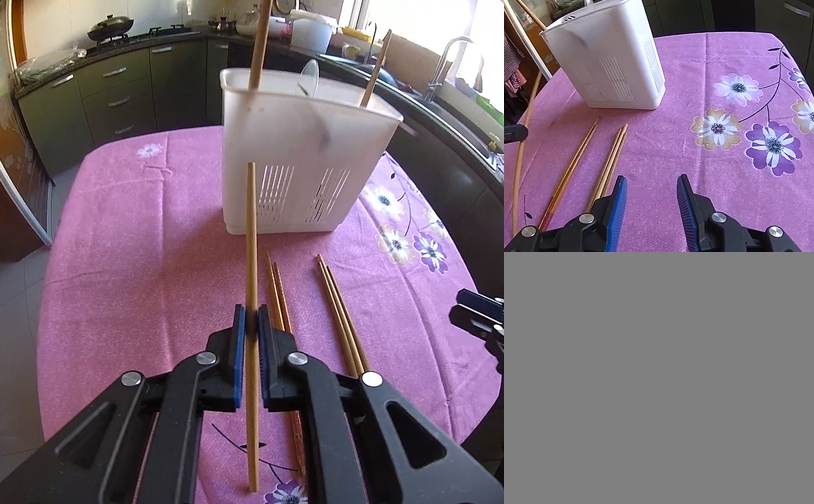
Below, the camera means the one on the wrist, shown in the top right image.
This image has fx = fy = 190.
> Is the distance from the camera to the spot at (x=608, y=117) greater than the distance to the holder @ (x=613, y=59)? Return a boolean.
true
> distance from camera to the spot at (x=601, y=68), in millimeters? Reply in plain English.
The range from the camera to the spot at (x=601, y=68) is 234 millimeters.
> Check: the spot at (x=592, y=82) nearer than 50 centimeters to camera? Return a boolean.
true
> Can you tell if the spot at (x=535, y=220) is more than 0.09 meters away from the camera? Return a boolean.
true
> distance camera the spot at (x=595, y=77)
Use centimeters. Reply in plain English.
In camera coordinates, the spot at (x=595, y=77) has a depth of 25.2 centimeters.
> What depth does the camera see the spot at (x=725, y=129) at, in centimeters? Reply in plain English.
In this image, the depth of the spot at (x=725, y=129) is roughly 22.6 centimeters.
